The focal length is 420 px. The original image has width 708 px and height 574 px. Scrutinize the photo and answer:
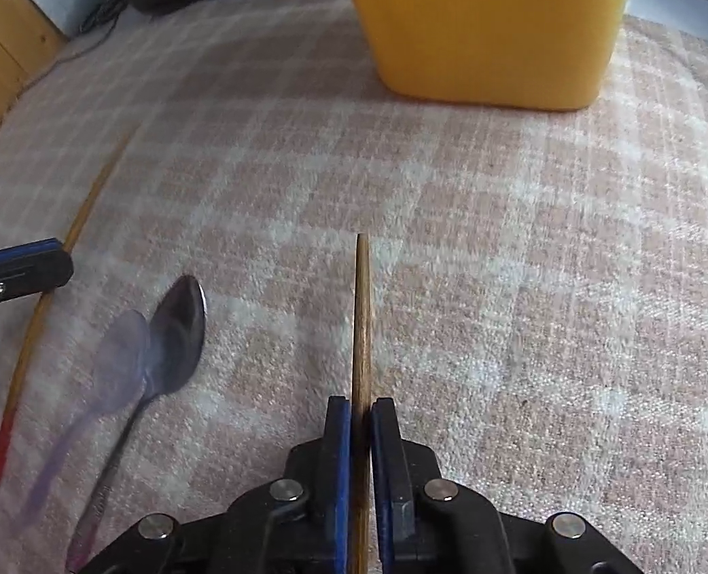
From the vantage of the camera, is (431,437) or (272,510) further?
(431,437)

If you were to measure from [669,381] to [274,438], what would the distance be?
0.483 ft

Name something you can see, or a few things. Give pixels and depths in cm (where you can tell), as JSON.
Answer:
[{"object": "clear plastic spoon", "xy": [115, 362]}, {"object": "metal spoon", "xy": [176, 330], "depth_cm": 15.8}, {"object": "pink-and-cream checked cloth", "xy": [587, 269], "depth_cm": 14.2}]

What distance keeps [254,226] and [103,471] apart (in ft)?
0.44

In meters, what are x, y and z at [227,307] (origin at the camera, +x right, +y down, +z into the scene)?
(-0.053, 0.009, 0.171)

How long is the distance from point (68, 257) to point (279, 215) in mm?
104

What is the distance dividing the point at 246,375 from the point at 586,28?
19.7 cm

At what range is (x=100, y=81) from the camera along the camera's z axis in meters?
0.31

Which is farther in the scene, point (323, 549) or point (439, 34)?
point (439, 34)

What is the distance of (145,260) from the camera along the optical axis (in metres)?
0.19

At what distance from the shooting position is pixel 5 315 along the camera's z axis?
0.21 meters

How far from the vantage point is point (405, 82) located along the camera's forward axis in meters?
0.19

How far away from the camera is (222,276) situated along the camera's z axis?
17.8 centimetres

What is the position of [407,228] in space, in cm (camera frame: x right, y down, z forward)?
(2.1, -2.4, 16.6)

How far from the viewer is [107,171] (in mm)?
239

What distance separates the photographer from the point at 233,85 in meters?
0.24

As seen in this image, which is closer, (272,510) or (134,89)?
(272,510)

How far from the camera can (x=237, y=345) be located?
0.533 feet
